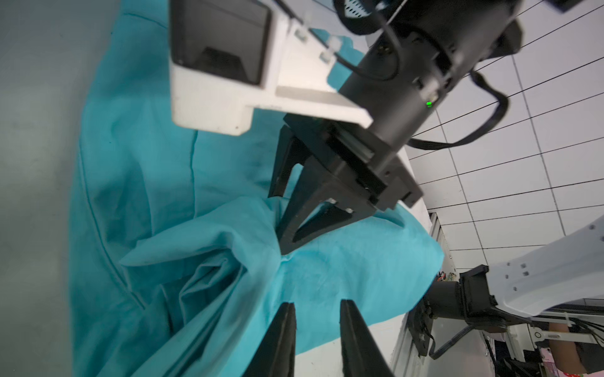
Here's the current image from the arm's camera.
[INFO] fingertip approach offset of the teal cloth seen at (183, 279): 0.039 m
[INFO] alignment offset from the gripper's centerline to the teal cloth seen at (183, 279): 0.084 m to the left; 0.028 m down
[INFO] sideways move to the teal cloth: 0.084 m to the left
